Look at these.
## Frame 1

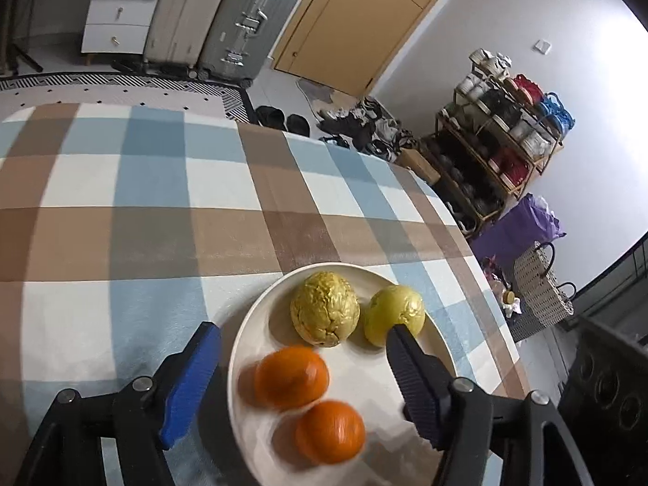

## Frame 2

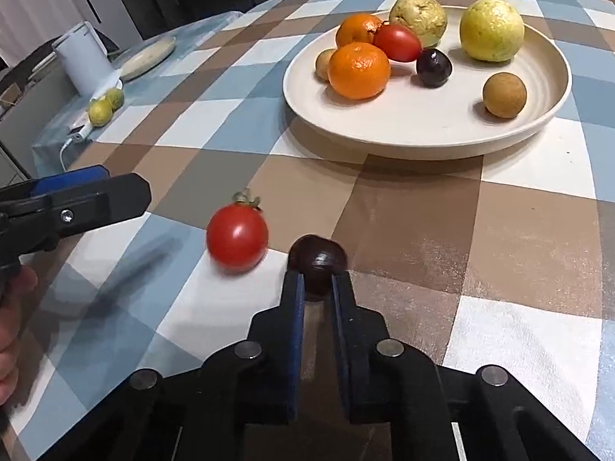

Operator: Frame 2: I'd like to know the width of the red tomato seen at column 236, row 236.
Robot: 31 millimeters
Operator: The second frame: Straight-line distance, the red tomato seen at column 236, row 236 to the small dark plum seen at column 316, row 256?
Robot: 38 millimeters
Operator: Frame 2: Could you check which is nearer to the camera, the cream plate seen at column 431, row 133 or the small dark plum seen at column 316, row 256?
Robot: the small dark plum
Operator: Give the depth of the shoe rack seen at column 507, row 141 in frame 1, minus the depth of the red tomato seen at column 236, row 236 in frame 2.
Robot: 1025 millimeters
